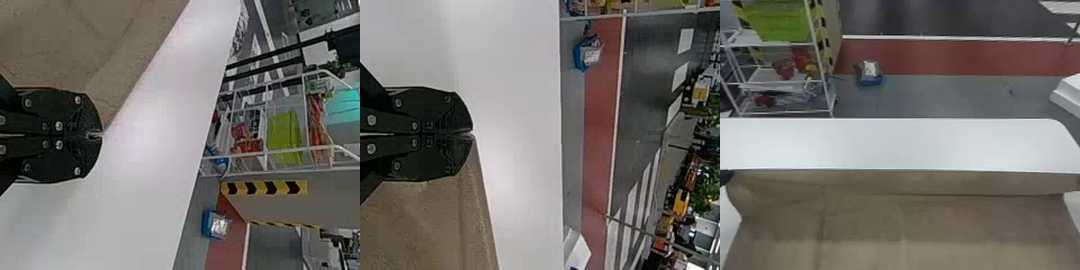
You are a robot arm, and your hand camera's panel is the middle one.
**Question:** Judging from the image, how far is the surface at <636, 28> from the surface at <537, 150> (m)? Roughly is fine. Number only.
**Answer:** 3.2

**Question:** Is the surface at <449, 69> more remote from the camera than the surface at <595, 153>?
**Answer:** no

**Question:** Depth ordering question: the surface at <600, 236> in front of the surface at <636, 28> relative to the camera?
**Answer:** no

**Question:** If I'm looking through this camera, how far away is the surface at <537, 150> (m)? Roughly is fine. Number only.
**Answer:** 0.5

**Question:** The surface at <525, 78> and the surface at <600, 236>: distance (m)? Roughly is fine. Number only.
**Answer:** 3.9

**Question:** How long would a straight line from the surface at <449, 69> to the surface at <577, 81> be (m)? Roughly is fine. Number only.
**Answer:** 1.9

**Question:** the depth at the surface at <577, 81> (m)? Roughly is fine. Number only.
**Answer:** 2.2

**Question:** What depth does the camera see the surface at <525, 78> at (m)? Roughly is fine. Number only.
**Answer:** 0.4

